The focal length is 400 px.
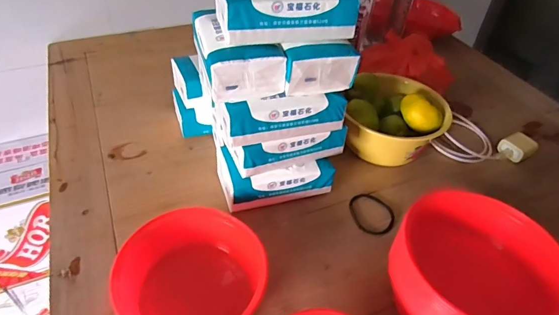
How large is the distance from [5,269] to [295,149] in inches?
36.02

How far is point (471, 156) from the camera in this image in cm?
67.8

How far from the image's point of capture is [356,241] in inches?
22.13

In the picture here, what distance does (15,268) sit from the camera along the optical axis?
103.1cm

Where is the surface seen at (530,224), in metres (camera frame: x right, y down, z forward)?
(0.281, 0.075, 0.462)

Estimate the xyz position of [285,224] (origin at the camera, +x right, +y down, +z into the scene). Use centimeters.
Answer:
(0.7, 9.6, 58.1)

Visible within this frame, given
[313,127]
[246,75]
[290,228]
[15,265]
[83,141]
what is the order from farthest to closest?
1. [15,265]
2. [83,141]
3. [290,228]
4. [313,127]
5. [246,75]

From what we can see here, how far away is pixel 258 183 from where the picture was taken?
0.554 metres

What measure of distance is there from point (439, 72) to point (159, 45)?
0.620 meters

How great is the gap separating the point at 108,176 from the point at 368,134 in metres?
0.408

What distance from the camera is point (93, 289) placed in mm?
480

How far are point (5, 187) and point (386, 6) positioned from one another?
96.7cm

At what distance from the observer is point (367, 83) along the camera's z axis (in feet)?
2.212

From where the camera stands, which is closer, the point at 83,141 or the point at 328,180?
the point at 328,180

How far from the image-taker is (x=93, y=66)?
85.0 cm

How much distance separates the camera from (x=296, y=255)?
547 millimetres

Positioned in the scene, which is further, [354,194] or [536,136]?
[536,136]

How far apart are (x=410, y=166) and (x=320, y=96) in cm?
24.5

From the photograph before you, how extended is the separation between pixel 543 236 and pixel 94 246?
53.8cm

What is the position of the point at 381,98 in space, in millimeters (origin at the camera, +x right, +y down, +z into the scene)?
(180, -104, 709)

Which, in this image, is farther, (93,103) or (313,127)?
(93,103)

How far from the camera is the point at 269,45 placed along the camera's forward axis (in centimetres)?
48.2

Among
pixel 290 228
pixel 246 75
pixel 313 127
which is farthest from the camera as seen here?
pixel 290 228
